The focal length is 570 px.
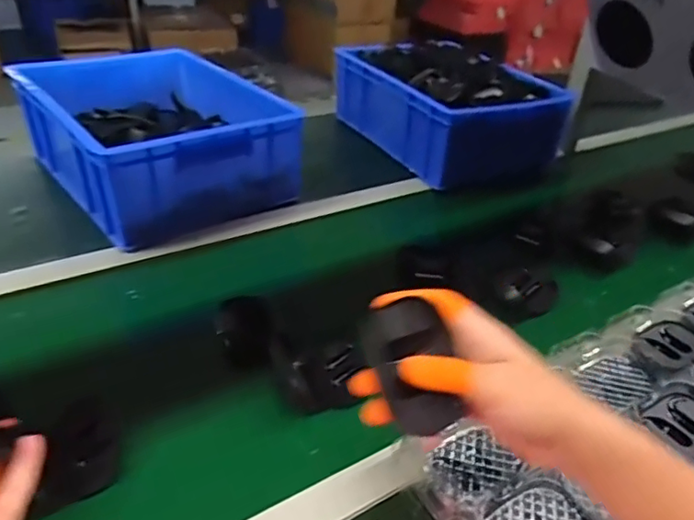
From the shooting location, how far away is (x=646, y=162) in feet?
3.641

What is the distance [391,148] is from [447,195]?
13.9 cm

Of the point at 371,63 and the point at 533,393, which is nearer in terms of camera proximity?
the point at 533,393

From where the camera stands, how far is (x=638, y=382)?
0.569 m

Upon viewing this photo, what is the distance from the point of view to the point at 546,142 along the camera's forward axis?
3.425 feet

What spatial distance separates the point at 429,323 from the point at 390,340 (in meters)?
0.028

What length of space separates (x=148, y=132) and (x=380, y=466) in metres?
0.671

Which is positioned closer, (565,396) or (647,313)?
(565,396)

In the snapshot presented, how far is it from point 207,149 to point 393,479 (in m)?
0.491

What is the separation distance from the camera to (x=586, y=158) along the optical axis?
1143mm

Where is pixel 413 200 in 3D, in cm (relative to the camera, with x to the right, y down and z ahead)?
(11.7, -10.5, 99.7)

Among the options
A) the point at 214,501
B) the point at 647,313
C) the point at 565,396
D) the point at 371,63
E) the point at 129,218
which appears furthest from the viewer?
the point at 371,63

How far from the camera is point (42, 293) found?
0.739 metres

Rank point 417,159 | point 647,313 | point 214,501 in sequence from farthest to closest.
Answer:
point 417,159
point 647,313
point 214,501

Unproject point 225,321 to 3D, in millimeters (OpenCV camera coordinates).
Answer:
(-134, 68, 641)

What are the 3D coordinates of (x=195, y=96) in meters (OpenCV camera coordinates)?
(-0.275, -0.297, 1.052)

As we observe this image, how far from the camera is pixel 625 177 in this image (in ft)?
3.638

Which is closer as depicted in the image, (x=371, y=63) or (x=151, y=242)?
(x=151, y=242)

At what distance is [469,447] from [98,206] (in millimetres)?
569

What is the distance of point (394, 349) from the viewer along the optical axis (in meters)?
0.365

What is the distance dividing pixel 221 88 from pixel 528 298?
638 mm

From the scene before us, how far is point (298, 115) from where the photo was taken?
82.5 cm

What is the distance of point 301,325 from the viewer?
2.097 feet
